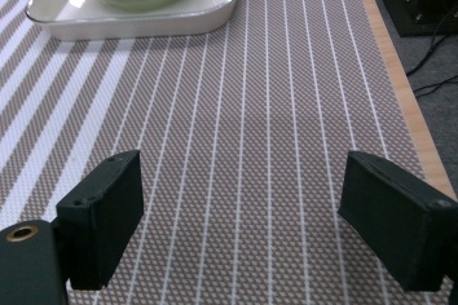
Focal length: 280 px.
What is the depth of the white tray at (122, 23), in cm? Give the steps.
Actual size ≈ 13.5 cm
Opposite edges: (29, 17), (228, 17)
Apparent size = 228 - 29 = 199 px
Distance from the camera = focal length * actual size / apparent size = 280 * 13.5 / 199 = 19.0 cm
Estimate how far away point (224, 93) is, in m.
0.155
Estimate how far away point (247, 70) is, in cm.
16.3
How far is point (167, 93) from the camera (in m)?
0.160
